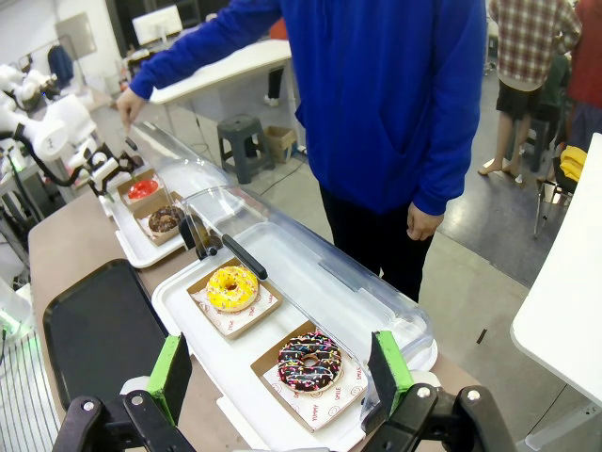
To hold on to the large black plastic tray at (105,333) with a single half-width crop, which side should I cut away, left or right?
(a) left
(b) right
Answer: b
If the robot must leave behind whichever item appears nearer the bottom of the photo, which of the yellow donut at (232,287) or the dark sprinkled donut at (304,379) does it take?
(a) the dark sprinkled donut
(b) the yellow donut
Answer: b
